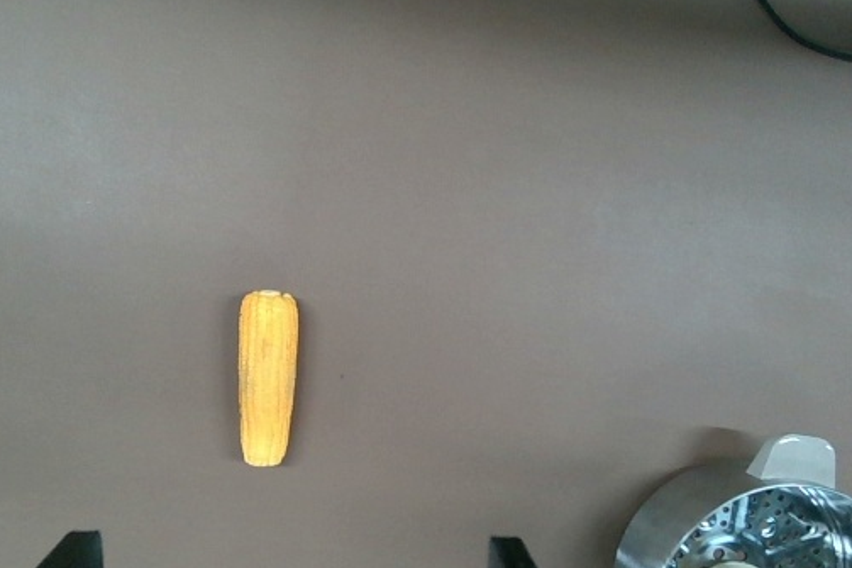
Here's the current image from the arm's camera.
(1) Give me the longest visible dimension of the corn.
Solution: 15.5 centimeters.
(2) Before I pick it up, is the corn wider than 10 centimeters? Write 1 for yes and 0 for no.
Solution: 0
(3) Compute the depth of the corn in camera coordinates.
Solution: 56.0 centimeters.
